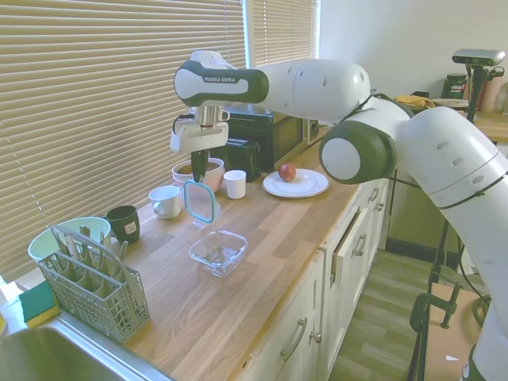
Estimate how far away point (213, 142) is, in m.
0.90
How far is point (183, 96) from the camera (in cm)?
68.4
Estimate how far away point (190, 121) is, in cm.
81.6
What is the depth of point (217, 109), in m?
0.83
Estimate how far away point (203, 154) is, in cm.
88.8
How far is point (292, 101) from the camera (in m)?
0.57
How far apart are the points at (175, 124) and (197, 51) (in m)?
0.18
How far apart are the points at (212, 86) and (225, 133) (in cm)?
29.8
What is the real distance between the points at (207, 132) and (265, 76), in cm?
33.5
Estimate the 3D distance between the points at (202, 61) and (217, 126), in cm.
18.3
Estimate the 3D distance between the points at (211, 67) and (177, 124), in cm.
17.2
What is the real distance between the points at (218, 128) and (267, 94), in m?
0.34
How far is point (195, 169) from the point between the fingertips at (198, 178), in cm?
3.4
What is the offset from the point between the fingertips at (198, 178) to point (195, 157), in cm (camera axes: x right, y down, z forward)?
-0.1, -5.9, -4.2
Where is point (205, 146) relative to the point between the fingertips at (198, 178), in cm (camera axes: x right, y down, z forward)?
2.8, -9.0, -4.5
